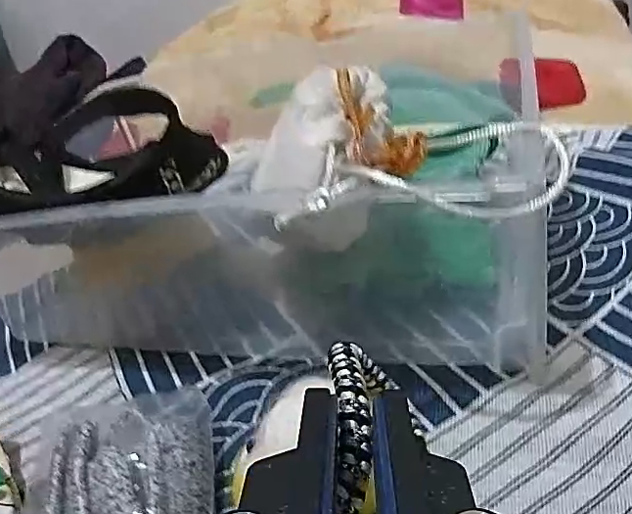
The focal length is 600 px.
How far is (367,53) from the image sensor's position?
30.5 cm

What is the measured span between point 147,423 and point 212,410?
0.031 meters

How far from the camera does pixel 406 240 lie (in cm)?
16.9

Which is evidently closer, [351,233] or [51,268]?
[351,233]

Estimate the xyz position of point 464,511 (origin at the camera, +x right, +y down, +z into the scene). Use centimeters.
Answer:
(2.1, 3.7, 8.2)

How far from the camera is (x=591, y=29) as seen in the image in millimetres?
667

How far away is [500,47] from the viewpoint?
0.278m

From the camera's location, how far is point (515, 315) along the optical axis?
177 mm

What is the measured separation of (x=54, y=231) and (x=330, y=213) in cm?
11.0

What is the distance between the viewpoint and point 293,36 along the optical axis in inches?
30.20

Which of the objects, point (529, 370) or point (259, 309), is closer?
point (529, 370)

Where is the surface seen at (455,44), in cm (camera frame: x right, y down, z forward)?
(6.9, -10.7, 28.6)

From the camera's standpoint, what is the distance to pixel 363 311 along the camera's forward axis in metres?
0.196

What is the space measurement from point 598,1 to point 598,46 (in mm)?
153

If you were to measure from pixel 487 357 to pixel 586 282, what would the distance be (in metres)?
0.059

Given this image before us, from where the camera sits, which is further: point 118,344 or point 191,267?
point 118,344

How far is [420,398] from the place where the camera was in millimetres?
195
